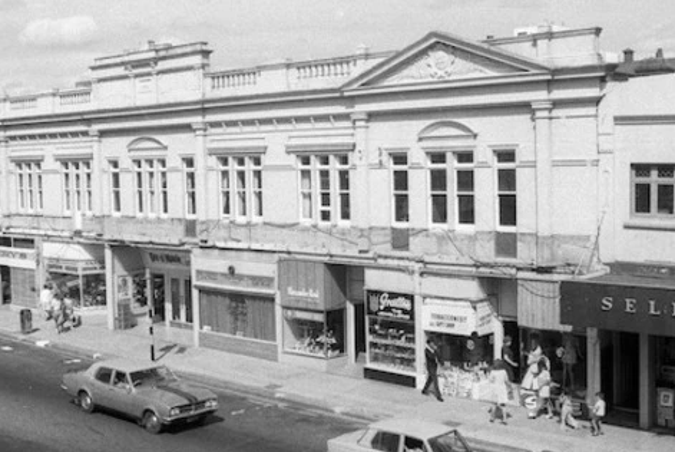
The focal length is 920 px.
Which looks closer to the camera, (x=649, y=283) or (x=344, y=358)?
(x=649, y=283)

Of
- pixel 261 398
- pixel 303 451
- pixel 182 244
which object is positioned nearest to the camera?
pixel 303 451

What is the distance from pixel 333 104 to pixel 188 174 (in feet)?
24.2

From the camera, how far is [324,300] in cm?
2746

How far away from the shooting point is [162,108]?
106 ft

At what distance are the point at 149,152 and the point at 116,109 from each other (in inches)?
84.8

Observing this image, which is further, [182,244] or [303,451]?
[182,244]

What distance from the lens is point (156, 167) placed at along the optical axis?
110 ft

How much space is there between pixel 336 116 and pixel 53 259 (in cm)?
1637

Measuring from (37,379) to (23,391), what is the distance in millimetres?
1579

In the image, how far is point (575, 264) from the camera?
22857 mm

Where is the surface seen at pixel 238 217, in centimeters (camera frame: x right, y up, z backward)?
(-332, 29, -3069)

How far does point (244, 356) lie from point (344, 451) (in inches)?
511

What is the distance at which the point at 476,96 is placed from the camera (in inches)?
955

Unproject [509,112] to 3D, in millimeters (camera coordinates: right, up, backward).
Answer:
(4371, 2896, -23884)

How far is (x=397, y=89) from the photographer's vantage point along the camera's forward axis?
25.5m

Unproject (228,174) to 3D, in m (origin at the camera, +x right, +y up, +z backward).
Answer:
(-3.70, 1.75, -31.04)

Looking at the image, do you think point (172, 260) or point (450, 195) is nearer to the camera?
point (450, 195)

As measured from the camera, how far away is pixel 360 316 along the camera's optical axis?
28.2 metres

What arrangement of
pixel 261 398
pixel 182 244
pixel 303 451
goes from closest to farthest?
pixel 303 451
pixel 261 398
pixel 182 244

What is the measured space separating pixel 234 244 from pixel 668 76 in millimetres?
14767

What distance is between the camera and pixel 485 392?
24.2 metres

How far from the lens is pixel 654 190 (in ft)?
72.7
